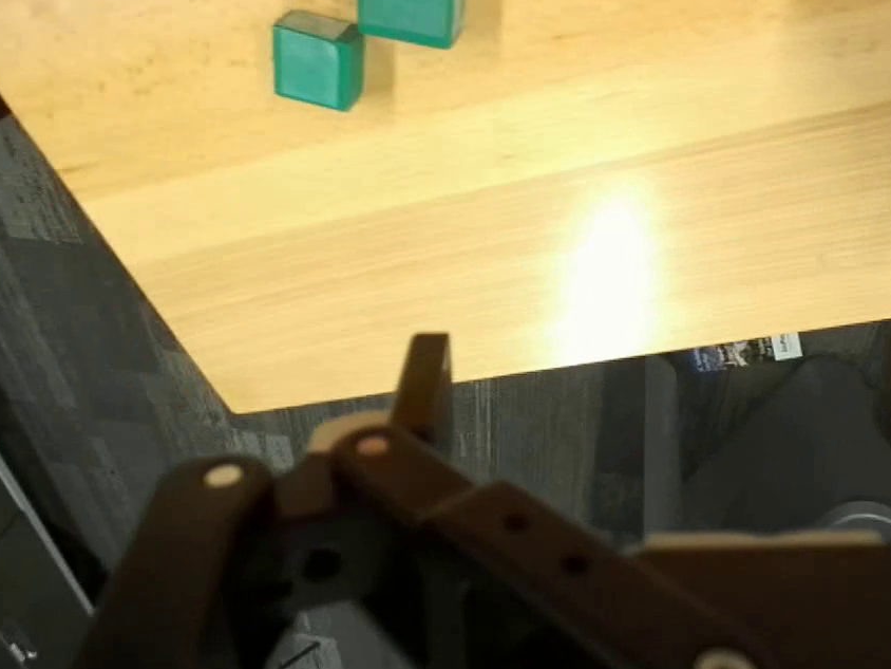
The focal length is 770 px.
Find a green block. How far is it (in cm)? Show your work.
Pixel: (316, 42)
Endpoints: (307, 101), (327, 18)
Size in the image = √((327 − 307)² + (101 − 18)²) = 85 px
Physical size ≈ 3.7 cm
Depth = focal length × physical size / size in the image = 770 × 3.7 / 85 = 33.5 cm
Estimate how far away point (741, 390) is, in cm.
160.5
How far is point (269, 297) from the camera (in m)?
0.458
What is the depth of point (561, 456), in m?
1.805
